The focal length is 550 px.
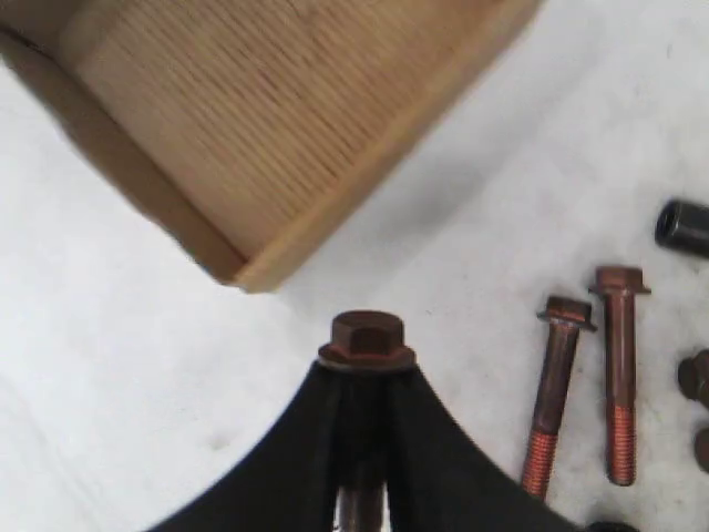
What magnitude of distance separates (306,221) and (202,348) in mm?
80

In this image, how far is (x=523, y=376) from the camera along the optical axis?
20.9cm

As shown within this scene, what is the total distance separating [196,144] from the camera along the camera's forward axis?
0.231m

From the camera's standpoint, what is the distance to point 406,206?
220 mm

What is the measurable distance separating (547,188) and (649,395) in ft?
0.277

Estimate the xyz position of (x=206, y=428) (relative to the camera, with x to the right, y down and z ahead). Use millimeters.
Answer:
(-60, 75, 222)

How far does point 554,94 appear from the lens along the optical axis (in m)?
0.216

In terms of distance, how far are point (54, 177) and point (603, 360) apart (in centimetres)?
23.6

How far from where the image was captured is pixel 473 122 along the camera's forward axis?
219 mm

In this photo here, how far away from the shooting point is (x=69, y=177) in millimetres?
238

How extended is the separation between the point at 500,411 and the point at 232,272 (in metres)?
0.114

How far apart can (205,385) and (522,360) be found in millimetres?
126

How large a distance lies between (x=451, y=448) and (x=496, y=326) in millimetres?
138

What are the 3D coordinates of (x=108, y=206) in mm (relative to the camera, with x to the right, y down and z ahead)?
(-106, -15, 235)

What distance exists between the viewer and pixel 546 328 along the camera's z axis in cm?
20.9

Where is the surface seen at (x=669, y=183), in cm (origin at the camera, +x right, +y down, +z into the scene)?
(11.8, -2.2, 20.8)

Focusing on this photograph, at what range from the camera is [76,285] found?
235 millimetres

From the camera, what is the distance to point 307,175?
8.82 inches
